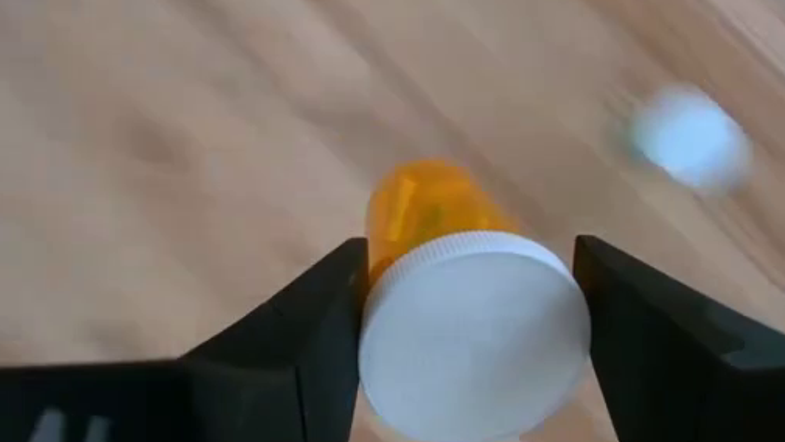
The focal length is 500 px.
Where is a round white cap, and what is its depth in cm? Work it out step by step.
Position in the image: (687, 136)
Opposite edges: (652, 101), (734, 184)
Size in the image = sqrt((734 - 652)^2 + (184 - 101)^2) = 117 px
Physical size ≈ 5.0 cm
Depth = focal length * physical size / size in the image = 500 * 5.0 / 117 = 21.4 cm
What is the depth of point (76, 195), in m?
0.296
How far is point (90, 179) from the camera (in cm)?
29.3
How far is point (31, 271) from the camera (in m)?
0.307
